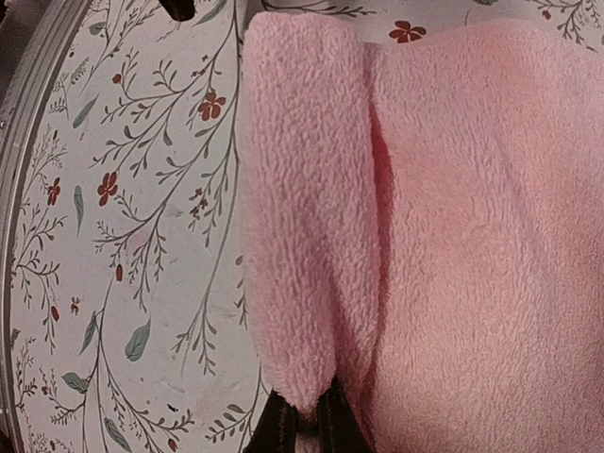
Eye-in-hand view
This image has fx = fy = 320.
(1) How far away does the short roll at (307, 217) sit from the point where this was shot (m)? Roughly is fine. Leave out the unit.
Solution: 0.08
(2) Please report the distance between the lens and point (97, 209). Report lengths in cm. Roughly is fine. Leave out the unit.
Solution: 15
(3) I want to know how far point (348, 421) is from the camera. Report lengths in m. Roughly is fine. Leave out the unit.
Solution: 0.07
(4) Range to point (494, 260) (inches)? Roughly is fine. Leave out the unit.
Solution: 3
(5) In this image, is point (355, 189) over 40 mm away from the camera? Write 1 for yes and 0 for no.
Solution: 1
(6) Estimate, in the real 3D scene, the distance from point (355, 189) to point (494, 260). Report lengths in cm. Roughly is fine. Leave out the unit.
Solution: 4
